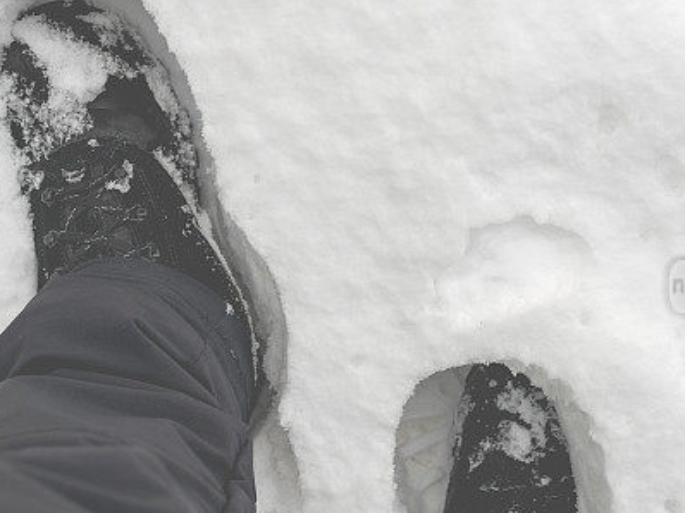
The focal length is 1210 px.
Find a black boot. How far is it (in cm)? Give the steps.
Position in the image: (107, 150)
Edge pixels: (35, 9), (255, 360)
Apparent size = √((255 - 35)² + (360 - 9)²) = 414 px
Real size ≈ 25.0 cm
Distance from the camera = focal length · real size / apparent size = 1210 · 25.0 / 414 = 73.1 cm
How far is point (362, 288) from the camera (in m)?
0.673
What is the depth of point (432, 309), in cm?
67.0
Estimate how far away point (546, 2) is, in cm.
62.3
